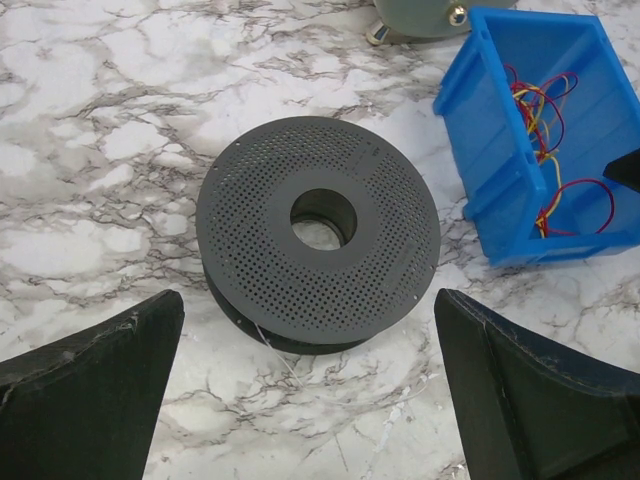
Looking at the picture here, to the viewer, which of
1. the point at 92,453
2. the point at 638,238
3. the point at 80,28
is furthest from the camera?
the point at 80,28

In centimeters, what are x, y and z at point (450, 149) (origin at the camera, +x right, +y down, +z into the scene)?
(14.7, -10.2, 48.3)

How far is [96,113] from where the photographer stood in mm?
422

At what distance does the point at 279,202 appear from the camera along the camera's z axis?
34.7 cm

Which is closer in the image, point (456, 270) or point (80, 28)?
point (456, 270)

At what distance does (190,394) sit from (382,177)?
0.237 m

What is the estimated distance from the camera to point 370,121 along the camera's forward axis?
0.478 m

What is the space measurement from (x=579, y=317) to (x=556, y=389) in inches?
16.86

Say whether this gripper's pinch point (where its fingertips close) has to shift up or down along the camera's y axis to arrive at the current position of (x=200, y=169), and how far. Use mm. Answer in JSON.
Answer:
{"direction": "up", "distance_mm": 88}

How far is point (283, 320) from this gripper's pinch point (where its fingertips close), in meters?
0.170

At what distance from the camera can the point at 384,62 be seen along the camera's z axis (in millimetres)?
517

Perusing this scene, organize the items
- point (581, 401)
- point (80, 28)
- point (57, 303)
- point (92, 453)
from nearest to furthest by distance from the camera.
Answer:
1. point (581, 401)
2. point (92, 453)
3. point (57, 303)
4. point (80, 28)

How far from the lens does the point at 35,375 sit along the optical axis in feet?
0.252

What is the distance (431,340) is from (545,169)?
0.838ft

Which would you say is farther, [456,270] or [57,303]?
[456,270]

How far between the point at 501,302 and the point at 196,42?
423 millimetres

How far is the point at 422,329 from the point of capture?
1.302 ft

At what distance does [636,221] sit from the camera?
0.405 meters

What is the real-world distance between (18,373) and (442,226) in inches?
16.12

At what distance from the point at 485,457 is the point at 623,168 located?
1.190 ft

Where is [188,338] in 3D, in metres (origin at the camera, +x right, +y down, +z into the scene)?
(-0.108, 0.081, 0.358)

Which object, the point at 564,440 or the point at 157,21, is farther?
the point at 157,21

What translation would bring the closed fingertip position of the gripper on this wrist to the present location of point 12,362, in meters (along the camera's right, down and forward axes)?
(-0.058, 0.004, -0.063)

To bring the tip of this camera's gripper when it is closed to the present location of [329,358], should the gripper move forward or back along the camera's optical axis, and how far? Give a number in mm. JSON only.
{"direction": "forward", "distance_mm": 223}

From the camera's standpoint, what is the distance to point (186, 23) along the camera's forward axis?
1.593 ft

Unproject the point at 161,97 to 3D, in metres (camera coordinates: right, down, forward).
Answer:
(-0.160, -0.144, 0.442)

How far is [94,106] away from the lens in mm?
425
